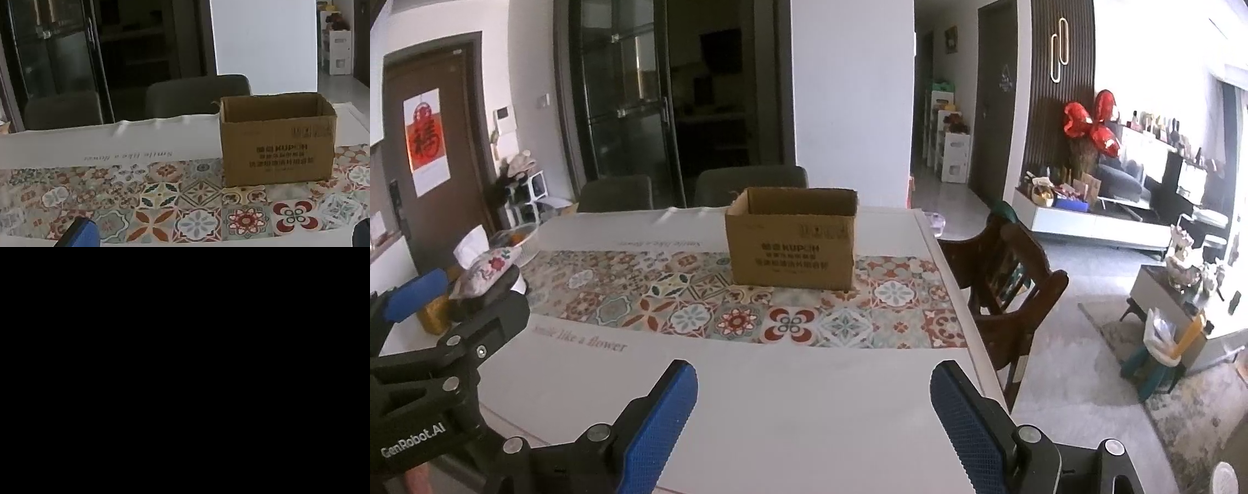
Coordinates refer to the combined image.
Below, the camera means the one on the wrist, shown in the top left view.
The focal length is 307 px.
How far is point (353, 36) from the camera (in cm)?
354.7
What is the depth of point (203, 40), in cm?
165.6
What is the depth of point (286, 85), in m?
1.787
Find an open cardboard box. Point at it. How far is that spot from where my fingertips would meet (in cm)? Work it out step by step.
Where the fingertips would meet: pixel (225, 213), depth ~ 13.1 cm
Open cardboard box: pixel (277, 140), depth ~ 59.0 cm
Ahead = object depth - fingertip depth = 59.0 - 13.1 = 45.9 cm
Right of the fingertips ~ 10.1 cm
Down from the fingertips ~ -2.1 cm
Distance = sqrt(ahead**2 + right**2 + down**2) = sqrt(45.9**2 + 10.1**2 + (-2.1)**2) = 47.0 cm
